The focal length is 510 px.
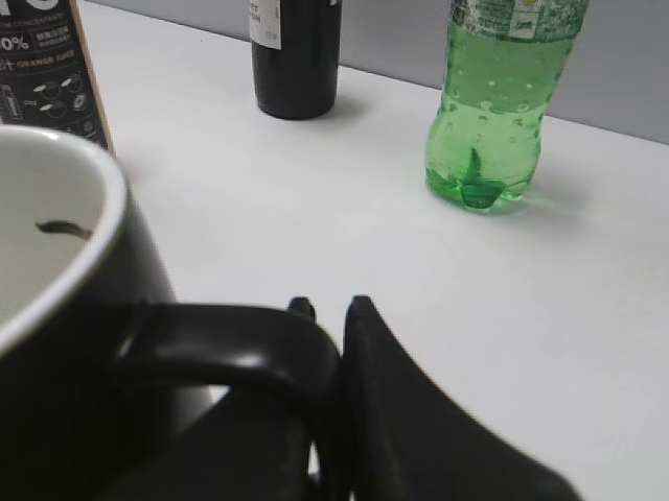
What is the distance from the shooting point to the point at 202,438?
68 millimetres

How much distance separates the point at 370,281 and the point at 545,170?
152 millimetres

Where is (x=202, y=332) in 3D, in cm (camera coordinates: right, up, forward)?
(-1.9, -1.4, 7.4)

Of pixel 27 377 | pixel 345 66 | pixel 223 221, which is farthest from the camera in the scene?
pixel 345 66

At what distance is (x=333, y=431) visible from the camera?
0.078 m

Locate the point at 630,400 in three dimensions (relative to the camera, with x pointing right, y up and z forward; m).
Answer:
(0.110, -0.063, 0.193)

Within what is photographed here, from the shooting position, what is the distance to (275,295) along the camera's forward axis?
0.233 m

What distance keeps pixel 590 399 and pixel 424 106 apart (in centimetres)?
25.2

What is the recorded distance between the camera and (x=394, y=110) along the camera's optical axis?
0.383 meters

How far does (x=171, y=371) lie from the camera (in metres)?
0.071

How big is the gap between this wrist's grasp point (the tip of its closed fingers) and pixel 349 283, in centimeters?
11.8

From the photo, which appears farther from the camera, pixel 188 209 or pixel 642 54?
pixel 642 54

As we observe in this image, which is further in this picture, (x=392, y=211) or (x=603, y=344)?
(x=392, y=211)

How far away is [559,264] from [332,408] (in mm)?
208

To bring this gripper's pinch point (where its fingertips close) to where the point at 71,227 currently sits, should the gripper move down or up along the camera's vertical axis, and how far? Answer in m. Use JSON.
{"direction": "up", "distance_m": 0.026}

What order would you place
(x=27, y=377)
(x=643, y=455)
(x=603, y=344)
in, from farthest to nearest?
(x=603, y=344) → (x=643, y=455) → (x=27, y=377)

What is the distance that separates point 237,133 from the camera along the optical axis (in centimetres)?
35.1

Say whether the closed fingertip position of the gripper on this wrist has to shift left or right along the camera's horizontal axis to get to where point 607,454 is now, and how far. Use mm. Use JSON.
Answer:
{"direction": "right", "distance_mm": 94}

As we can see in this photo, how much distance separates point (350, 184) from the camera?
0.305 metres

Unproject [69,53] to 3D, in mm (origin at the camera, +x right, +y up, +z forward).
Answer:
(-130, 87, 253)

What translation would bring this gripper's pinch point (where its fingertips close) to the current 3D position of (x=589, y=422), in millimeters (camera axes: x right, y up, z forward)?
(92, -43, 65)

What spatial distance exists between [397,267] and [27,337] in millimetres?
198

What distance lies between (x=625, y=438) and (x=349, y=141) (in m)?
0.231

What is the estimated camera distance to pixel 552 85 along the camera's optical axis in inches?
9.77

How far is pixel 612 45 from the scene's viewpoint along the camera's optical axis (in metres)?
0.337

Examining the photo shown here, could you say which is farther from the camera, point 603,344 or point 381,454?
point 603,344

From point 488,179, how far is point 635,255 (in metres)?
0.081
